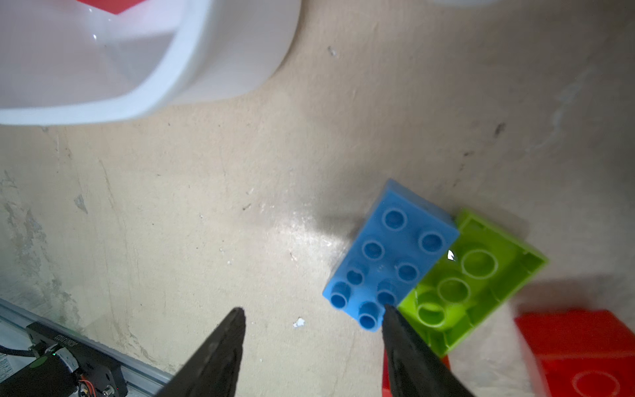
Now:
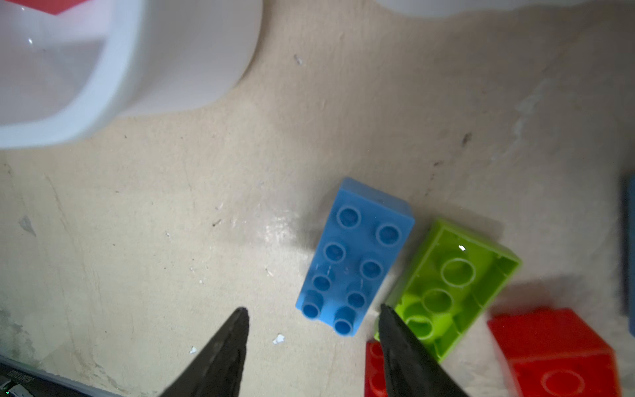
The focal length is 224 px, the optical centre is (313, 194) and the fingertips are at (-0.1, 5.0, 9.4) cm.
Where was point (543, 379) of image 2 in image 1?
[574, 380]
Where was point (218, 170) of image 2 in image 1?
[251, 157]
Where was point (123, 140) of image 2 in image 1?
[167, 127]
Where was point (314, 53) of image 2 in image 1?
[348, 44]
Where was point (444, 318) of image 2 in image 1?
[458, 309]
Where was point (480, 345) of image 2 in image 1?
[506, 344]
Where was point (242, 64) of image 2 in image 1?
[279, 55]
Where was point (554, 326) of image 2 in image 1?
[589, 326]
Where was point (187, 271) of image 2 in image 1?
[217, 252]
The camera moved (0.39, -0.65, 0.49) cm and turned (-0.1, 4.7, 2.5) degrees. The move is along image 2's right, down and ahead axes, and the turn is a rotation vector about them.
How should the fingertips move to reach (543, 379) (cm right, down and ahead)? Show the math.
Match in image 1: (574, 380)
Lens distortion: small
Without the rotation = (574, 380) rotated by (0.1, -4.7, -2.5) degrees = (541, 353)
Parallax in y = 353 - 379 = -26 px
Pixels from centre = 353 - 194 = 159 px
Depth = (focal length × move down - pixels from centre × move ahead) / parallax = (224 × (-0.65) - 159 × 0.49) / (-26) = (-145.6 - 77.91) / (-26) = -223.51 / (-26) = 8.6 cm
Right of the camera ≈ 8.9 cm
Down from the camera ≈ 6.7 cm
Offset = (right, down, depth) - fingertips = (8.9, 6.7, 8.6) - (-0.1, 5.0, 9.4) = (9.0, 1.7, -0.8) cm
Between the fingers? no
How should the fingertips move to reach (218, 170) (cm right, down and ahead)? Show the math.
Match in image 1: (251, 157)
Lens distortion: small
Without the rotation = (251, 157) rotated by (0.1, -4.7, -2.5) degrees = (229, 159)
Parallax in x = 229 - 218 = 11 px
Pixels from centre = 229 - 313 = -84 px
Depth = (focal length × move right - pixels from centre × move ahead) / parallax = (224 × 0.39 - (-84) × 0.49) / 11 = (87.36 - (-41.16)) / 11 = 128.52 / 11 = 11.7 cm
Right of the camera = (x - centre x) × depth / focal length = (218 - 313) × 11.7 / 224 = -5.0 cm
Down from the camera = (y - centre y) × depth / focal length = (170 - 194) × 11.7 / 224 = -1.3 cm
Offset = (right, down, depth) - fingertips = (-5.0, -1.3, 11.7) - (-0.1, 5.0, 9.4) = (-4.9, -6.3, 2.3) cm
Between the fingers? no
